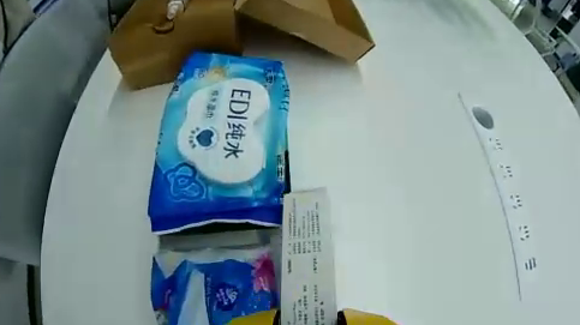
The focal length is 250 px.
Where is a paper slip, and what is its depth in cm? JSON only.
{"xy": [309, 289], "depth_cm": 11.4}
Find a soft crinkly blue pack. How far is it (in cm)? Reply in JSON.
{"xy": [213, 295], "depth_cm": 13.6}
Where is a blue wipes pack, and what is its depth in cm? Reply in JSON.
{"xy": [219, 145], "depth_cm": 18.5}
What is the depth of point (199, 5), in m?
0.325
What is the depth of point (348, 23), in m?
0.281
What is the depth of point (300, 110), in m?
0.255
